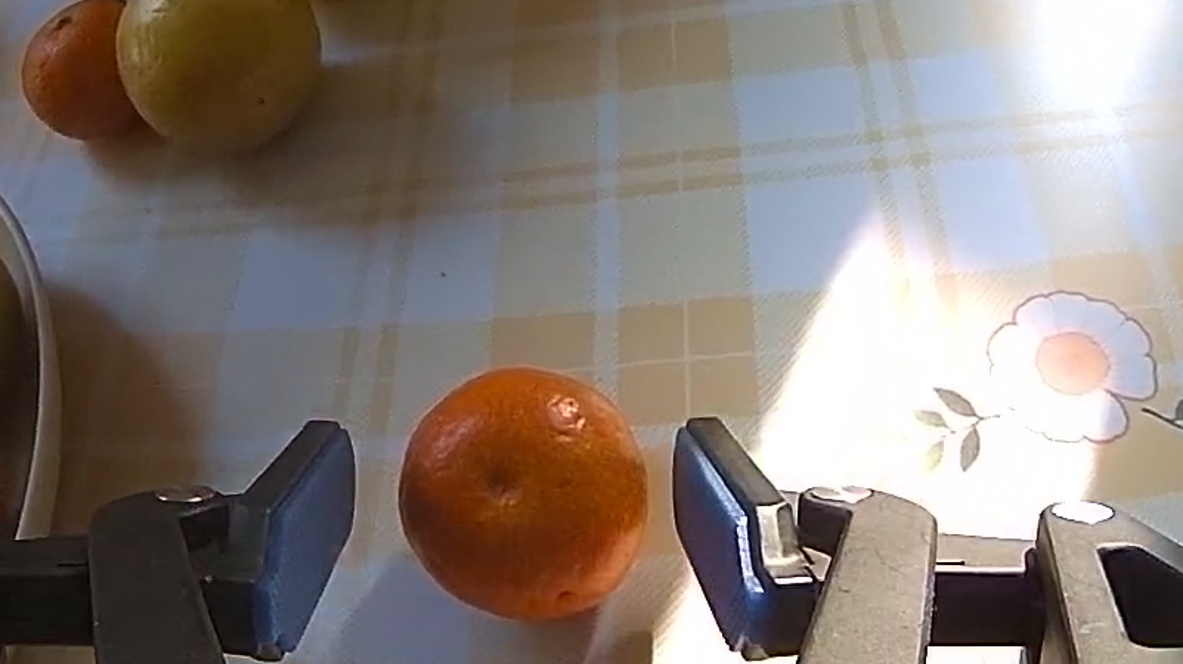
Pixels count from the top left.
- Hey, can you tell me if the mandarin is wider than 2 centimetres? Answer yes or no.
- yes
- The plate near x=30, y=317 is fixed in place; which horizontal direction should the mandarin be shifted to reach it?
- left
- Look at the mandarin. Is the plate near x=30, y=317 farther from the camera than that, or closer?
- farther
